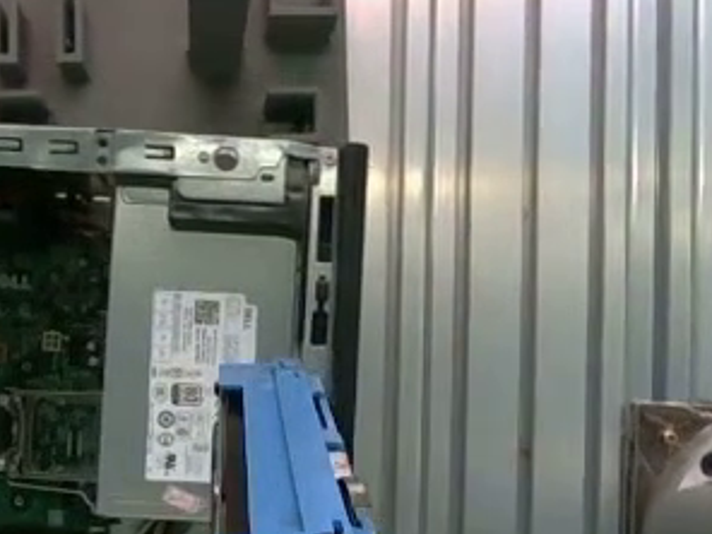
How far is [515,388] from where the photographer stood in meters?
0.570

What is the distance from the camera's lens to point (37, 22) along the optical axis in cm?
54.5

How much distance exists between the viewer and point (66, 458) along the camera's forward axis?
50.2cm

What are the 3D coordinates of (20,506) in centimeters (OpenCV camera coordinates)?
(-18.4, 13.1, 49.7)

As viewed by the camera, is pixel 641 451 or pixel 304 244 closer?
pixel 304 244

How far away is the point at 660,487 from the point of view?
559 millimetres

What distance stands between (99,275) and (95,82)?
0.113 meters

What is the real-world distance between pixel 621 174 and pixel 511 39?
103mm

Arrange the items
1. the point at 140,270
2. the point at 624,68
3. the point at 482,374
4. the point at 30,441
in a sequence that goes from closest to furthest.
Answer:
the point at 140,270
the point at 30,441
the point at 482,374
the point at 624,68

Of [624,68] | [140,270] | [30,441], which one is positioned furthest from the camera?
[624,68]

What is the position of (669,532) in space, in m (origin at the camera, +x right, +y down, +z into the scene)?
(0.172, 0.147, 0.537)

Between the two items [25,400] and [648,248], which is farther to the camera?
[648,248]

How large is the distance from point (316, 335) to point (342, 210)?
0.168 ft

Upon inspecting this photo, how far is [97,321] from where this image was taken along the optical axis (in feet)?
1.697

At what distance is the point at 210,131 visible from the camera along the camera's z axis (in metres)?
0.554

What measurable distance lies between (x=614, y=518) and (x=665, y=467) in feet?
0.135

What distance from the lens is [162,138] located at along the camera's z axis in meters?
0.382

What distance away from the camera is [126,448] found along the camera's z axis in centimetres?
37.6

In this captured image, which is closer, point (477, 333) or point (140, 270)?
point (140, 270)

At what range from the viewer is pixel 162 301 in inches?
15.21

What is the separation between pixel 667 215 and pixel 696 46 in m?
0.104

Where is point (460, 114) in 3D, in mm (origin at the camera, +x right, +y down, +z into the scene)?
(60, -89, 589)

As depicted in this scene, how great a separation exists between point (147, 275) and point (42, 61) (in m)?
0.219
